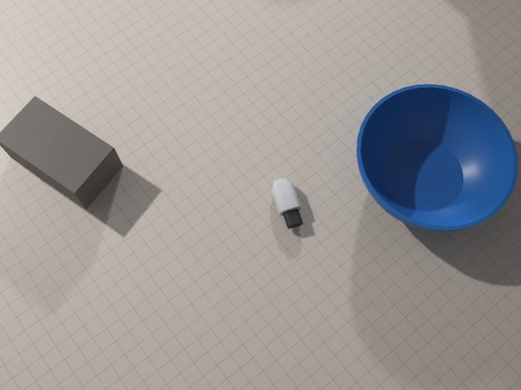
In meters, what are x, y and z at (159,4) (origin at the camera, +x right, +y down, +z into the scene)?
(-0.090, -0.171, 0.529)

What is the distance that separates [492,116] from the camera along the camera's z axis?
447mm

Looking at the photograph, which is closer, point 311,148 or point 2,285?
point 2,285

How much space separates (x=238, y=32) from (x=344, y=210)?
187 mm

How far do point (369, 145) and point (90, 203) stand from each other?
221 millimetres

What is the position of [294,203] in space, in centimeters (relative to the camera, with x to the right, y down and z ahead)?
(2.6, 0.6, 44.8)

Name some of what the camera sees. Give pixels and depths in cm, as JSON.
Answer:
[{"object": "block", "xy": [60, 152], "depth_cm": 43.7}]

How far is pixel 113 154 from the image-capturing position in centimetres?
44.4

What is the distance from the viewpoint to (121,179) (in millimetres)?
467

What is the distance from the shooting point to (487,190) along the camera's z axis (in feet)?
1.47

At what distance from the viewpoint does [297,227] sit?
1.490ft

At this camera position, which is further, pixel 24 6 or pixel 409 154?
pixel 24 6

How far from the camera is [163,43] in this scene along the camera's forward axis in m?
0.51

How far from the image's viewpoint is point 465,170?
468 mm

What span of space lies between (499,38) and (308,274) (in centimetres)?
27.7

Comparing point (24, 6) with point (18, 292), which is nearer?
point (18, 292)

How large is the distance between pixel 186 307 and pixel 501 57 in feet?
1.13

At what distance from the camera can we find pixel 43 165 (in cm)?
43.3
